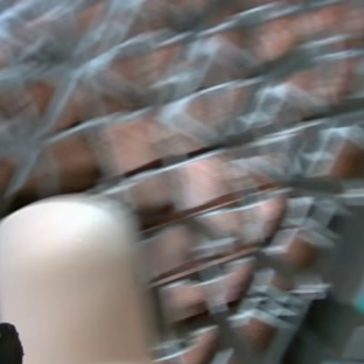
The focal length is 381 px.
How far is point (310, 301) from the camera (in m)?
0.263
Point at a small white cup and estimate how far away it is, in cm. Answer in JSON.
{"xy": [68, 304], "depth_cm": 14.7}
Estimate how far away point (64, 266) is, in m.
0.157
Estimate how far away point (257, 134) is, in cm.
25.4
